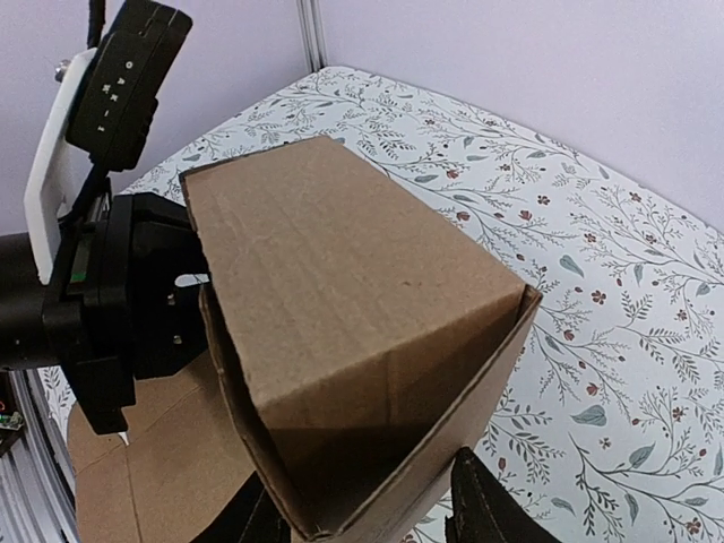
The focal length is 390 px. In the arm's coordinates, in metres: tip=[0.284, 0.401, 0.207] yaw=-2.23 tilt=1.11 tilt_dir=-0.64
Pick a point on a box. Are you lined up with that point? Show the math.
Box: pixel (368, 330)
Going straight down, the gripper lands at: (377, 509)
Error right in the picture ≈ 0.001 m
Error up in the picture ≈ 0.021 m
Picture right, in the arm's axes = (cos(yaw), sin(yaw)) = (cos(-2.23), sin(-2.23)) = (-0.612, -0.790)
Picture up, in the arm's axes = (-sin(yaw), cos(yaw)) = (0.790, -0.612)
Move = error right × picture right + error up × picture up = 0.001 × (-0.612, -0.790) + 0.021 × (0.790, -0.612) = (0.016, -0.014) m
New position = tip + move = (0.284, 0.401) + (0.016, -0.014) = (0.300, 0.387) m
Distance to move = √(0.016² + (-0.014)²) = 0.021 m
Lined up (within 0.02 m)? 0.021 ≥ 0.02, so no
